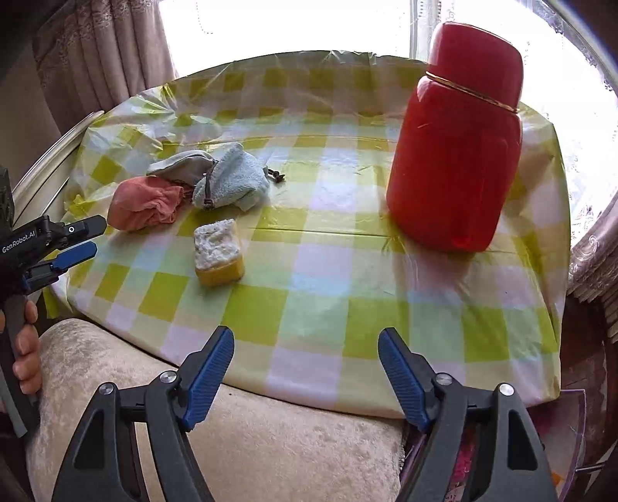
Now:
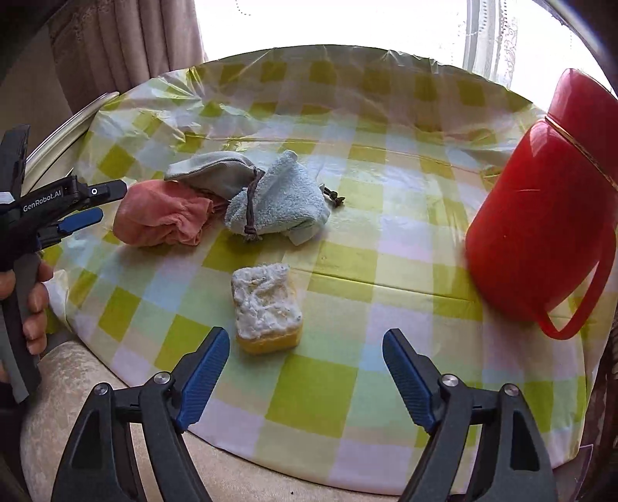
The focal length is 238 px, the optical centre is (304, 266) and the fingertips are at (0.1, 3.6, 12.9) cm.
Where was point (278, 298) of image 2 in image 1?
[225, 242]
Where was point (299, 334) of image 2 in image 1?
[240, 266]
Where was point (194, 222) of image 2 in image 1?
[169, 205]
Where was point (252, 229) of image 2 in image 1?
[209, 200]
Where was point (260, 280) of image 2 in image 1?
[212, 231]
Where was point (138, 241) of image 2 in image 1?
[128, 226]
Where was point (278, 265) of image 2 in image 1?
[226, 221]
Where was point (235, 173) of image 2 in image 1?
[199, 165]
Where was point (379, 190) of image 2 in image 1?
[317, 167]
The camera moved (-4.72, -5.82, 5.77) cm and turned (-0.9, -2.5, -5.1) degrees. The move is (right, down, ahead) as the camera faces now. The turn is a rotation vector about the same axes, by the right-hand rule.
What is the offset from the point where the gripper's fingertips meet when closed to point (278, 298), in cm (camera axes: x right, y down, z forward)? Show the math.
In image 1: (225, 242)
Lens distortion: small
With the camera's turn undone = (225, 242) rotated by (0.9, 2.5, 5.1) degrees = (239, 232)
Shift in y = 232 - 298 = -66 px
Pixels from centre = 232 - 266 = -34 px
Depth = (focal length · move down - pixels from centre · move ahead) / shift = (238 · (-5.82) - (-34) · 5.77) / (-66) = (-1385.16 - (-196.18)) / (-66) = -1188.98 / (-66) = 18.0 cm
Right of the camera = (x - centre x) · depth / focal length = (278 - 304) · 18.0 / 238 = -2.0 cm
Down from the camera = (y - centre y) · depth / focal length = (298 - 266) · 18.0 / 238 = 2.4 cm
From the fingertips = (right, down, depth) - fingertips = (-2.0, 2.4, 18.0) - (0.1, 3.6, 12.9) = (-2.1, -1.2, 5.1) cm
Between the fingers? no
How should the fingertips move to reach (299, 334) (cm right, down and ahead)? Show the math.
In image 1: (240, 266)
Lens distortion: small
With the camera's turn undone = (240, 266) rotated by (0.9, 2.5, 5.1) degrees = (251, 257)
Shift in y = 257 - 334 = -77 px
Pixels from centre = 257 - 266 = -9 px
Depth = (focal length · move down - pixels from centre · move ahead) / shift = (238 · (-5.82) - (-9) · 5.77) / (-77) = (-1385.16 - (-51.93)) / (-77) = -1333.23 / (-77) = 17.3 cm
Right of the camera = (x - centre x) · depth / focal length = (299 - 304) · 17.3 / 238 = -0.4 cm
Down from the camera = (y - centre y) · depth / focal length = (334 - 266) · 17.3 / 238 = 4.9 cm
From the fingertips = (right, down, depth) - fingertips = (-0.4, 4.9, 17.3) - (0.1, 3.6, 12.9) = (-0.5, 1.3, 4.4) cm
Between the fingers? no
